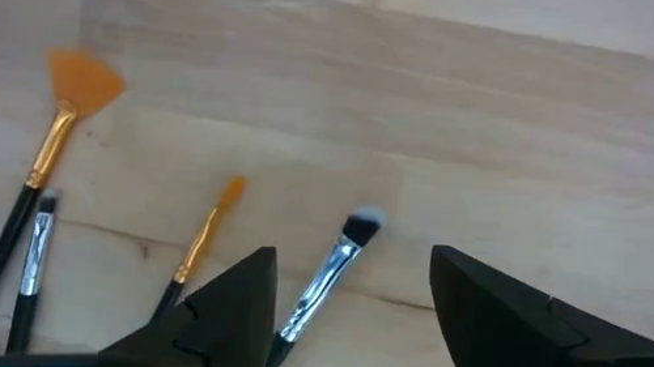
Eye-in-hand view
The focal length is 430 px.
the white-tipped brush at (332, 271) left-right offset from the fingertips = Left 0.007 m
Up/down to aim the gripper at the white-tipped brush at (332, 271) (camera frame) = Down
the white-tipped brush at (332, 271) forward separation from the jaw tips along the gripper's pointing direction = 0.031 m
